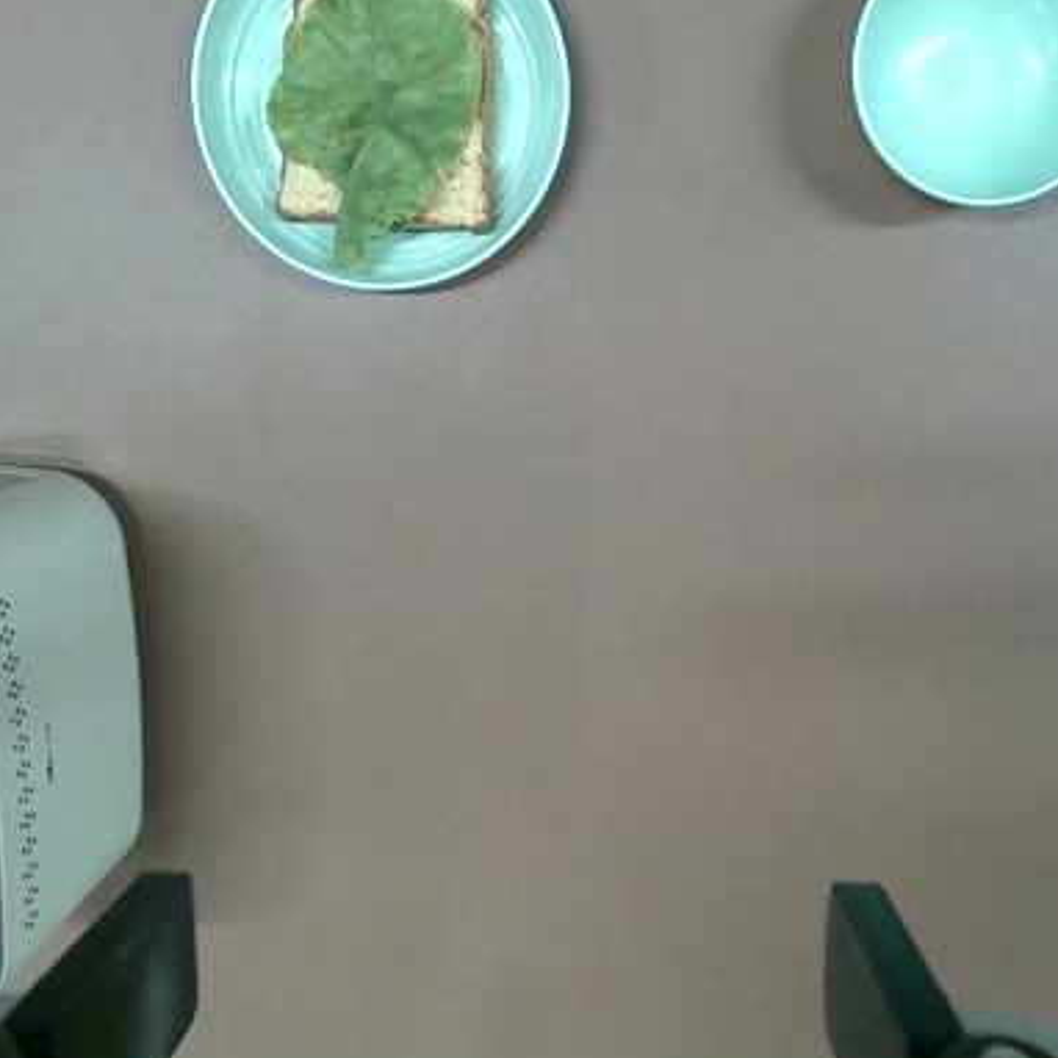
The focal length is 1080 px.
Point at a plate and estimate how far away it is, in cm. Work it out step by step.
Pixel: (247, 18)
Edge pixels: (192, 90), (569, 90)
Size in the image = 569 - 192 = 377 px
Actual size ≈ 19.7 cm
Depth = focal length * actual size / size in the image = 1080 * 19.7 / 377 = 56.4 cm
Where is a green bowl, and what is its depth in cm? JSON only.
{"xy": [998, 31], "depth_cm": 54.9}
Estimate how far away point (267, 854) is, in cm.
66.8
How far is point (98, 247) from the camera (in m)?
0.60
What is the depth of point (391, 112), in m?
0.55
